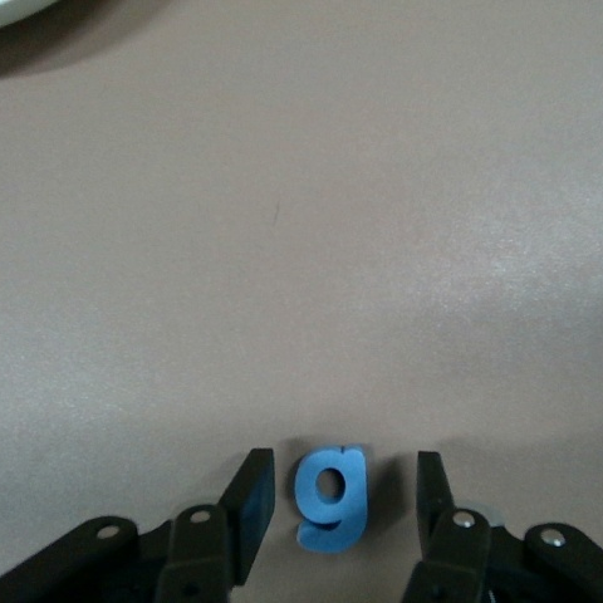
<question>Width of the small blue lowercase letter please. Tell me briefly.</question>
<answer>About 24 millimetres.</answer>
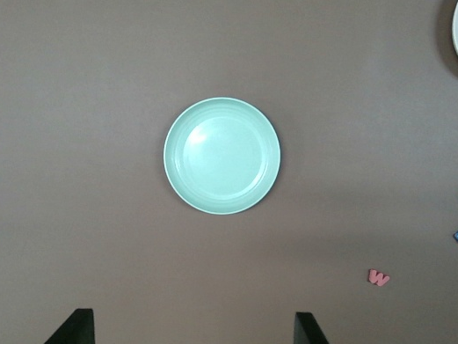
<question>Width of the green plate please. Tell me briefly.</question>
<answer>About 202 millimetres.</answer>
